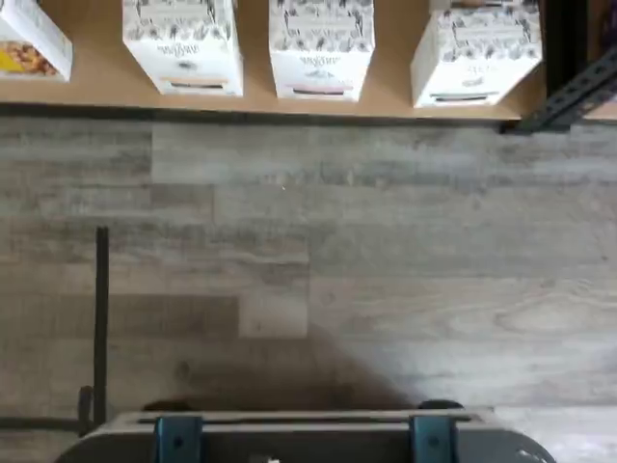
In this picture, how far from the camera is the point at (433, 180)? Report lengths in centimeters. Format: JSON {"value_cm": 92.1}
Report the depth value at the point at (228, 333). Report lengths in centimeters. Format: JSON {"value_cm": 89.3}
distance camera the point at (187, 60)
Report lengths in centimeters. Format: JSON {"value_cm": 72.6}
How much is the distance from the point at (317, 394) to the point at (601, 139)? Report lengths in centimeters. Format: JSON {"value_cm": 60.1}
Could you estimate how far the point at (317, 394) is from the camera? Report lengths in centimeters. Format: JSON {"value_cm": 88.9}
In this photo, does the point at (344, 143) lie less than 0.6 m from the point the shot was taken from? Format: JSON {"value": false}
